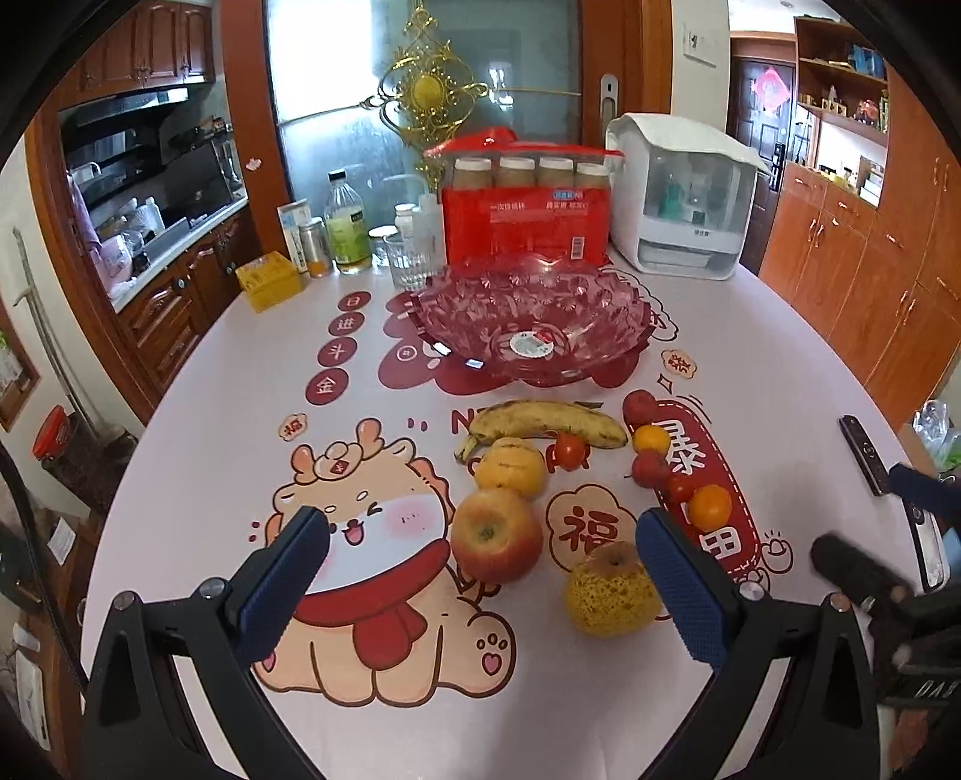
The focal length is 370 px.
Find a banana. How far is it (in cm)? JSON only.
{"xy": [550, 420], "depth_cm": 33.0}
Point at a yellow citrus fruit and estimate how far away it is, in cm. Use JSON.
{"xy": [512, 468], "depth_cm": 27.1}
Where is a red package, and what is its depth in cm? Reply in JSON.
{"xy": [526, 225], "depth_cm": 52.8}
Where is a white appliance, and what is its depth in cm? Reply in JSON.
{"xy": [685, 198], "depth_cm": 49.6}
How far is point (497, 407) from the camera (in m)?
0.34
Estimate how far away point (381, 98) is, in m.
0.50
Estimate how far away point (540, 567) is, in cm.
26.3
